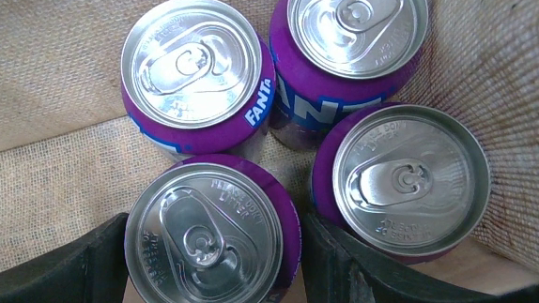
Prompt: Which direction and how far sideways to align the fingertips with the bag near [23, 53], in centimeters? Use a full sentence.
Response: To line the gripper up with the bag near [23, 53], it needs to move 9.0 centimeters left.

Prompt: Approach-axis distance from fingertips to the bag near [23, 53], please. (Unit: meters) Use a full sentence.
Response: Moving straight along its axis, the tool tip reaches the level of the bag near [23, 53] after 0.070 meters.

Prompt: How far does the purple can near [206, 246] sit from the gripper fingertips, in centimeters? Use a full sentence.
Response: The purple can near [206, 246] is located 2.7 centimeters from the end effector's fingertips.

